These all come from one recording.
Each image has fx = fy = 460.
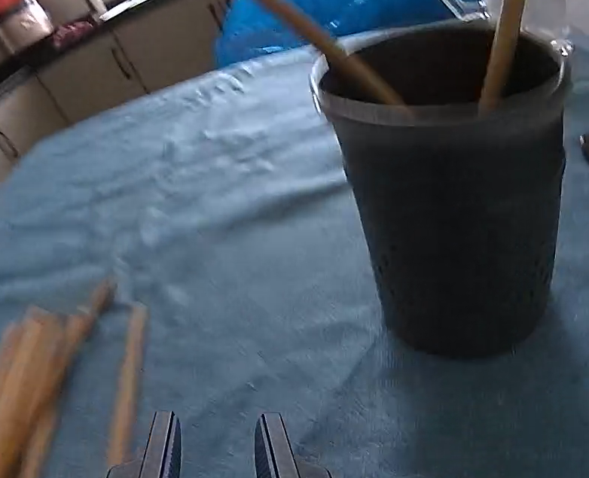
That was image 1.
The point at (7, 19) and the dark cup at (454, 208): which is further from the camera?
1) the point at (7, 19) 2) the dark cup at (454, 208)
1
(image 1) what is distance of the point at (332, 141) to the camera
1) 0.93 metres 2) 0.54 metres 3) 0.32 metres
3
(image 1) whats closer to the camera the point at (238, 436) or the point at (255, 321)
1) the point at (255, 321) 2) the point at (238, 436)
2
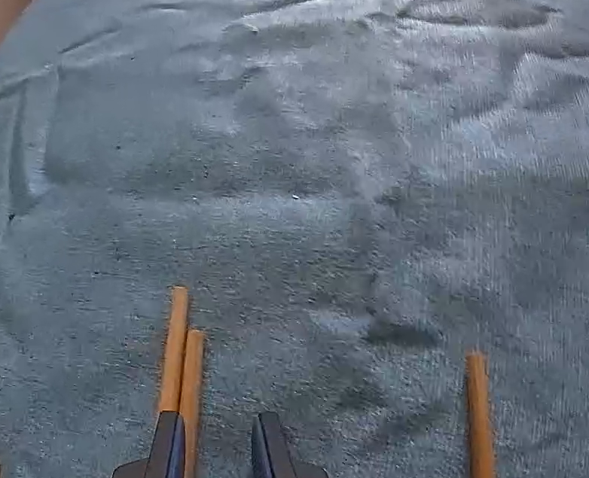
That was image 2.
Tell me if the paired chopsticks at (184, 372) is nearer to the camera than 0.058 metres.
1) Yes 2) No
2
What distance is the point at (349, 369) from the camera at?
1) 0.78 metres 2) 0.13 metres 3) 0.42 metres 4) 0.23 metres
2
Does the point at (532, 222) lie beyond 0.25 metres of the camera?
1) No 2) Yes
1
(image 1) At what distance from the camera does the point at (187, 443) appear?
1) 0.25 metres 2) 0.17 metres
2
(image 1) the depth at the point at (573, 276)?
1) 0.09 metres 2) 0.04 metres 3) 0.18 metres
3
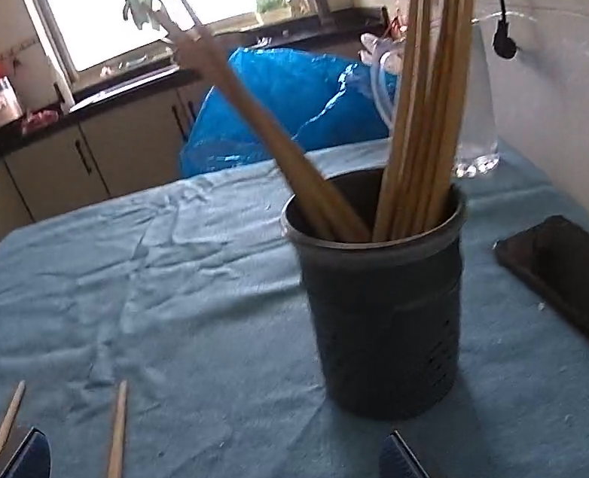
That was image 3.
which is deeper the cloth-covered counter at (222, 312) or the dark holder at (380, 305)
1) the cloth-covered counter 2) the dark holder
1
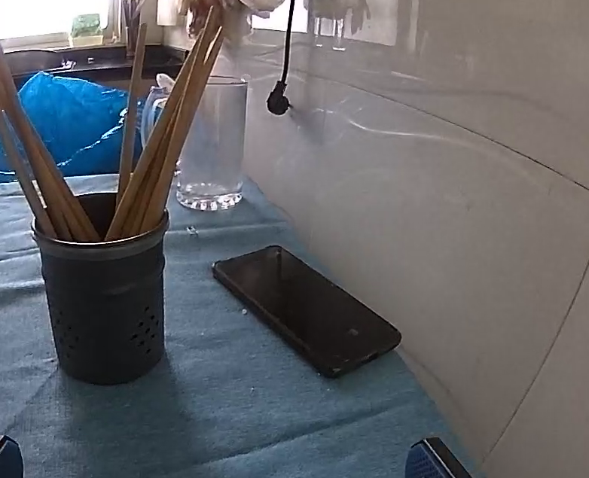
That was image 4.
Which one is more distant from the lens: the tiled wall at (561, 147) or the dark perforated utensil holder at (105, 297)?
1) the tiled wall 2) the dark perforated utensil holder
1
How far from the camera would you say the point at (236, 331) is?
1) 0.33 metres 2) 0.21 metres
1
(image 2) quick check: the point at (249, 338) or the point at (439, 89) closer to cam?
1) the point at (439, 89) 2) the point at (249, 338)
2
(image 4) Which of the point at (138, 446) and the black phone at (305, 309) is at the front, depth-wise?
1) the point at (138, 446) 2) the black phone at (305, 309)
1
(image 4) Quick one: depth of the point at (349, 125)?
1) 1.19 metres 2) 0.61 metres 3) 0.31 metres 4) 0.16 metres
2
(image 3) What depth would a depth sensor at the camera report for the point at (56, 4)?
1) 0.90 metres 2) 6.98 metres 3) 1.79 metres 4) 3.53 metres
3
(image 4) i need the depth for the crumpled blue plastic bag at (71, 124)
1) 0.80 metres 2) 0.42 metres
1
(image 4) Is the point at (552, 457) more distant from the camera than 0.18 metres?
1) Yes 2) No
1
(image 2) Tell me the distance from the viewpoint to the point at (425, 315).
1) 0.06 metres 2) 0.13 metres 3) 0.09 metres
2
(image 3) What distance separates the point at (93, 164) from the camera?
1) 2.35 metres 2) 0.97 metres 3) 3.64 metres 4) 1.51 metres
4
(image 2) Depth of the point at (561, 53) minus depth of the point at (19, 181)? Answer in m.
-0.04 metres
